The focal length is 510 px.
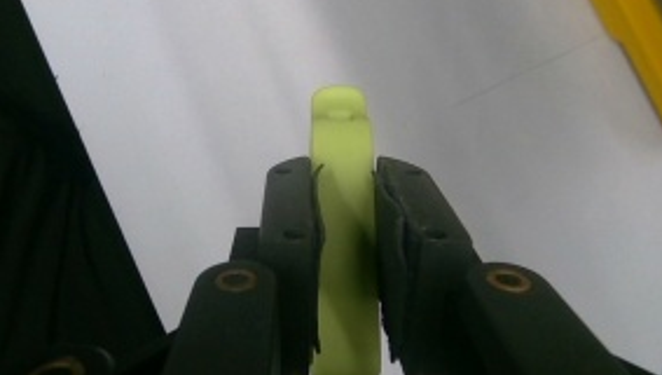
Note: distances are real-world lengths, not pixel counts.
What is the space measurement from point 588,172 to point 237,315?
28.4 cm

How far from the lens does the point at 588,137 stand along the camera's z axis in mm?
300

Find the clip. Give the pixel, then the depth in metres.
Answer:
(345, 261), 0.098 metres

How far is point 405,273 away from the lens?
0.08 metres

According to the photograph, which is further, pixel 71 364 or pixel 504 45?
pixel 504 45

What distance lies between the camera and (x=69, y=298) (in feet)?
1.22

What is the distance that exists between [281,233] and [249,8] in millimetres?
259

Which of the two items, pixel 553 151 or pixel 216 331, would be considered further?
pixel 553 151

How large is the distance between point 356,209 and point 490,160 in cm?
21.9

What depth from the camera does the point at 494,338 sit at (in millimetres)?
64

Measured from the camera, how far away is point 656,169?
29.7 cm

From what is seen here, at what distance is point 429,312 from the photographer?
80mm

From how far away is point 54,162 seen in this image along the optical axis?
1.259 ft

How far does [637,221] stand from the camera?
296 mm

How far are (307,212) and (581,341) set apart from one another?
0.144 feet

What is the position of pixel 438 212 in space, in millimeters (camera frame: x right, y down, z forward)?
(18, 4, 87)

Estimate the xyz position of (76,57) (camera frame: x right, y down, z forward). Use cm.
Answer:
(-15.8, -8.0, 30.6)

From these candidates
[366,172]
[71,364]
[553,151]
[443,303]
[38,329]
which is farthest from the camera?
[38,329]
